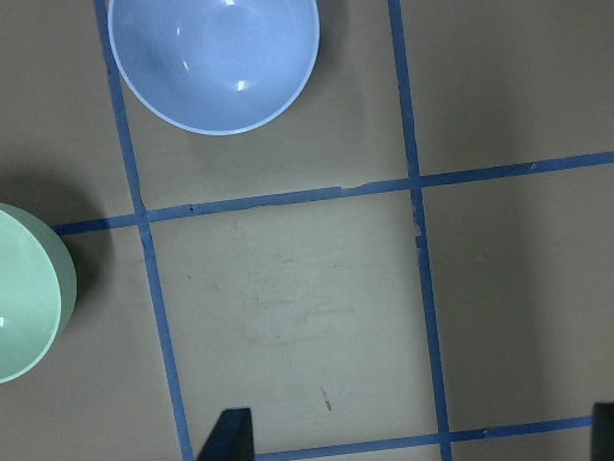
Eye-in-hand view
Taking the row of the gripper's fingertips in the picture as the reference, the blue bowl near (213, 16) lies above it.
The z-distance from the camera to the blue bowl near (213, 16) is 449 millimetres.
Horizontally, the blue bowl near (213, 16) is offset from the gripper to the left.
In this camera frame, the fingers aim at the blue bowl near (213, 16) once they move up.
